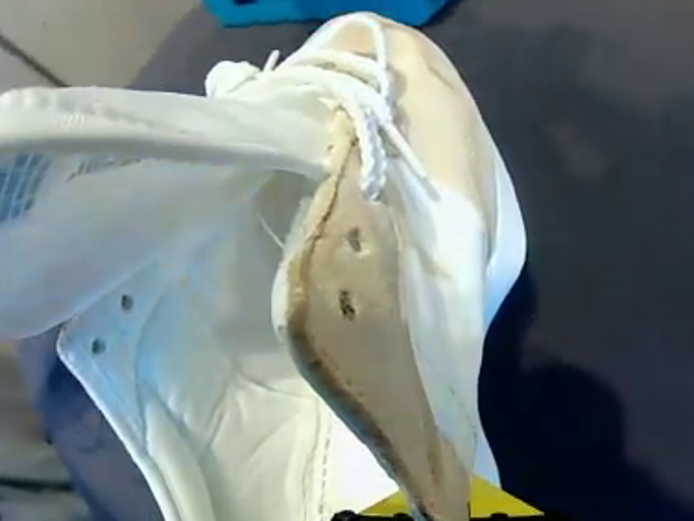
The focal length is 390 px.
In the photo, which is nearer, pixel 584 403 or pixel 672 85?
pixel 584 403

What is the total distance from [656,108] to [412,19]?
0.236 meters

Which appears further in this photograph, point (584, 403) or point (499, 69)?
point (499, 69)

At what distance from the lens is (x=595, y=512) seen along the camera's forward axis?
0.153 meters

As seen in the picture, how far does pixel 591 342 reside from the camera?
0.188 metres

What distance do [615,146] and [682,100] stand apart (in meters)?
0.091

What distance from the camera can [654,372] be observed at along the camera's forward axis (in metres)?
0.165

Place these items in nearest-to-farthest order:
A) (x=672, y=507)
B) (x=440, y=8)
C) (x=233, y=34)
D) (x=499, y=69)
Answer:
1. (x=672, y=507)
2. (x=499, y=69)
3. (x=440, y=8)
4. (x=233, y=34)

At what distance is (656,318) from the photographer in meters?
0.174

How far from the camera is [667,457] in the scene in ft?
0.472

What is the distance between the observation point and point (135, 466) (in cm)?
31.5

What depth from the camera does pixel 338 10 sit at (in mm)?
371

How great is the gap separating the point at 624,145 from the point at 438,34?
20.3 centimetres

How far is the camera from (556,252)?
0.214m

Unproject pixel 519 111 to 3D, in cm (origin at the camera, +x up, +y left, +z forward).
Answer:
(11.8, -12.1, 25.9)

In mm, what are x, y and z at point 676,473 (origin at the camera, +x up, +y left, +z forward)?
(-119, -185, 137)

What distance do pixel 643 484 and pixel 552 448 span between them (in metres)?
0.064

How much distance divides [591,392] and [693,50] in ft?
1.097

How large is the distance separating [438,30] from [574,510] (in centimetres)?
40.8

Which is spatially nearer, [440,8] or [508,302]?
[508,302]

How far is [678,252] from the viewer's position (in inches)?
7.06

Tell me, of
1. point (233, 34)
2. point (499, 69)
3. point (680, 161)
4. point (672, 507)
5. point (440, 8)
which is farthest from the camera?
point (233, 34)

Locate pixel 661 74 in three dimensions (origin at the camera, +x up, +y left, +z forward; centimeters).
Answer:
(17.6, -24.1, 22.1)
